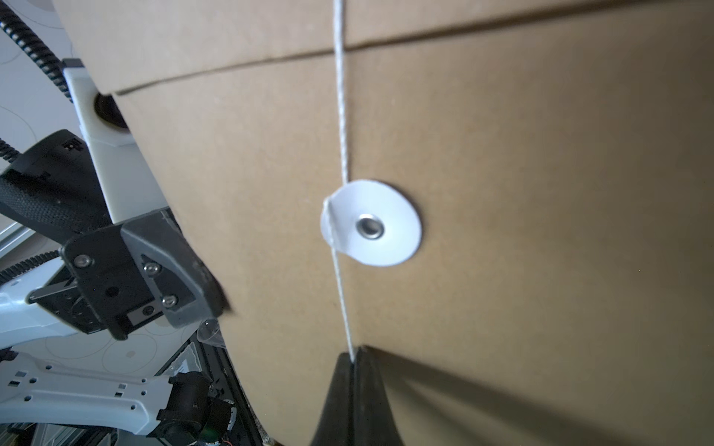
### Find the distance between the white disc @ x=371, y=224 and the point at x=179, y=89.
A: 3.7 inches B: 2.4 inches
B

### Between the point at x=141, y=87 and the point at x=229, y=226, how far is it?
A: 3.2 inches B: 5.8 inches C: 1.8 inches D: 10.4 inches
C

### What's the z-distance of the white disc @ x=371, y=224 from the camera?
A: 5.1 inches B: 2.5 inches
B

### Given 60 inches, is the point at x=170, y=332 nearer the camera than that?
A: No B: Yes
B

